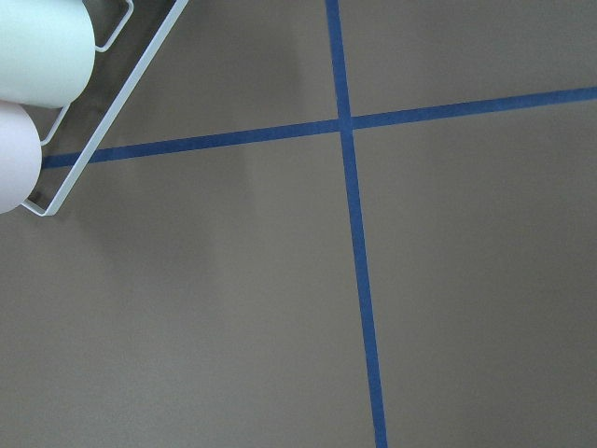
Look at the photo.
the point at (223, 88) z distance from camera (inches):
13.5
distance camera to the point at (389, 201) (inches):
13.6
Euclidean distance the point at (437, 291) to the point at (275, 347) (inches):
5.5
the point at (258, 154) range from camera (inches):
13.6
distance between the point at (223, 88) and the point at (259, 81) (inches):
1.1
